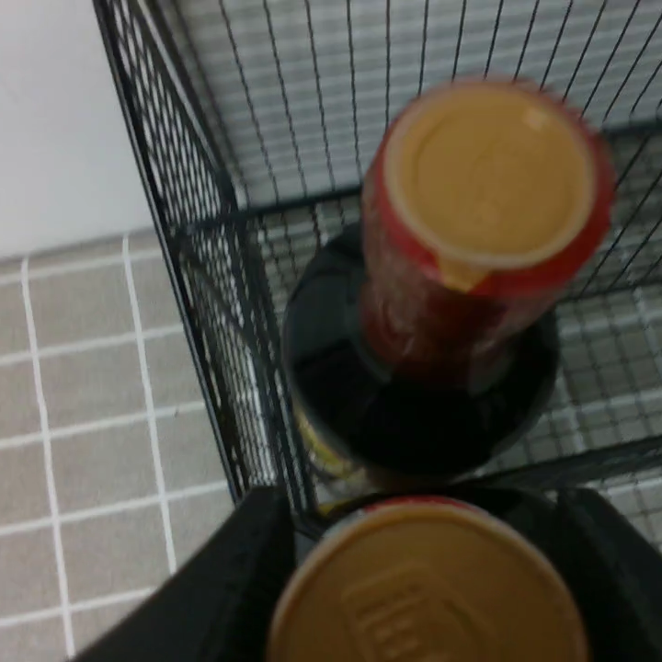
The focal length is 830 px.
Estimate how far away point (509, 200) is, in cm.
10.9
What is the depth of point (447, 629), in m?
0.089
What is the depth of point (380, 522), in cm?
9.3
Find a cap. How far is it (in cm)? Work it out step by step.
Location: (426, 585)
Endpoints: (291, 581), (562, 581)
Apparent span = 562 − 291 = 271 px
True span ≈ 2.9 cm
Depth = focal length × true span / apparent span = 830 × 2.9 / 271 = 8.9 cm
